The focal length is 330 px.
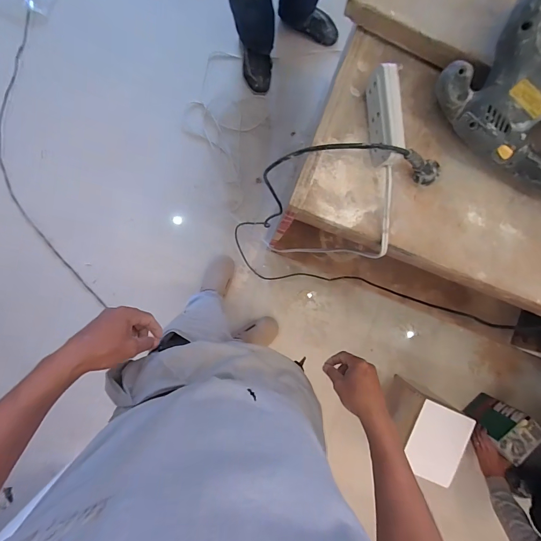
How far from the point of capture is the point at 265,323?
4.108ft

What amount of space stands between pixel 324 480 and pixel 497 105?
0.445 m

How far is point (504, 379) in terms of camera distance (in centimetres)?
129.3

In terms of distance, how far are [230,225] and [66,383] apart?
997mm

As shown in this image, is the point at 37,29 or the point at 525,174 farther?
the point at 37,29

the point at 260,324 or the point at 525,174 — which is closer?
the point at 525,174

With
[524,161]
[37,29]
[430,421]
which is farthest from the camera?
[37,29]

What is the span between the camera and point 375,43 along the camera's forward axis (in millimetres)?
453

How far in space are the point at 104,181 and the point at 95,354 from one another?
1097 mm

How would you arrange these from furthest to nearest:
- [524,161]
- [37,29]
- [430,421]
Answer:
[37,29] > [430,421] > [524,161]

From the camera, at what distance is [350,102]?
1.493 feet

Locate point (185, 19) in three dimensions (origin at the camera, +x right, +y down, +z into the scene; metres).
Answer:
(-0.347, -1.031, 1.346)

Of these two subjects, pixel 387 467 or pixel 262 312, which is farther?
pixel 262 312

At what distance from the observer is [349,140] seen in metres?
0.450

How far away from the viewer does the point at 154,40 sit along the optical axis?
1.369m

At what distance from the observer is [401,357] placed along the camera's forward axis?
53.81 inches

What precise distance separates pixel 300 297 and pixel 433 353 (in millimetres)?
614

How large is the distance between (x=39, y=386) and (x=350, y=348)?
1.160 m

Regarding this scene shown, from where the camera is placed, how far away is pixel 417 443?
3.401ft

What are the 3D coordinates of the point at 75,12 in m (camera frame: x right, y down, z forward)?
(-0.730, -0.970, 1.230)

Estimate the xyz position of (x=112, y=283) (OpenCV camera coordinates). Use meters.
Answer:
(-0.610, 0.049, 1.264)

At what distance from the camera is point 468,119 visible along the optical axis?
0.404 m

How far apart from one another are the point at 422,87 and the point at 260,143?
0.882 metres
